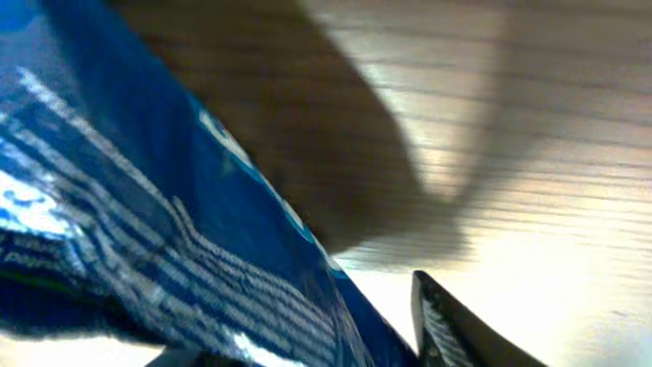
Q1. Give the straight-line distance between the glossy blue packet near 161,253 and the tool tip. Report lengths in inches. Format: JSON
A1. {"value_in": 2.1}

